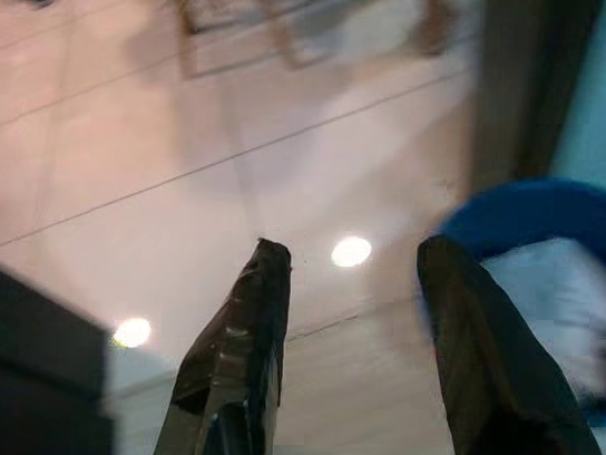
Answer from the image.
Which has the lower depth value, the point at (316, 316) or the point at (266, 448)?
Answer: point at (266, 448)
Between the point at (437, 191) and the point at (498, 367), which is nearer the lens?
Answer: point at (498, 367)
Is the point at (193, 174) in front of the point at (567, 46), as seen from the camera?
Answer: Nope
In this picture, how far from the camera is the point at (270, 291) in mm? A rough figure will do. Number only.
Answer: 82
